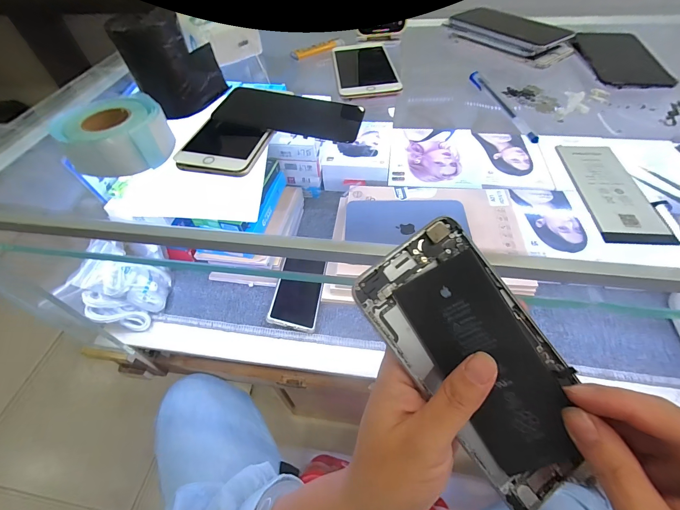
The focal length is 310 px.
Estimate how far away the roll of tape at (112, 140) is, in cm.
31.1
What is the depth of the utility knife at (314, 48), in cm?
45.9
